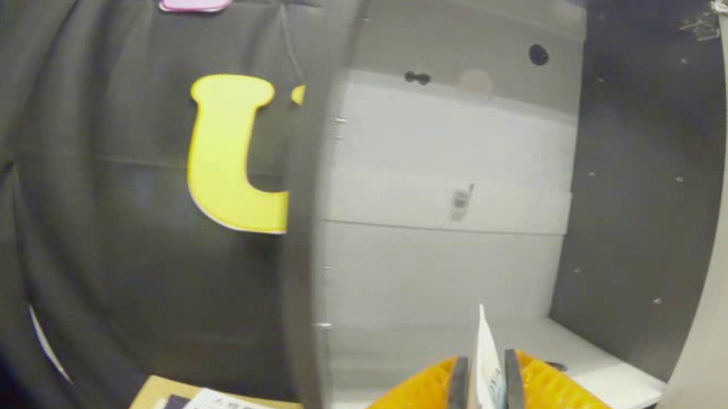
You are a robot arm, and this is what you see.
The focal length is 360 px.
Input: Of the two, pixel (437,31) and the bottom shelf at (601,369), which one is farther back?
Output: pixel (437,31)
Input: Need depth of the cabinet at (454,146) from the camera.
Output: roughly 47.7 centimetres
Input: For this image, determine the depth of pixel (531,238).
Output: roughly 50.1 centimetres
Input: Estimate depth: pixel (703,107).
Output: roughly 23.2 centimetres
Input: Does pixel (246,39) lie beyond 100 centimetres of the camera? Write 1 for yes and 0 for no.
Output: 0
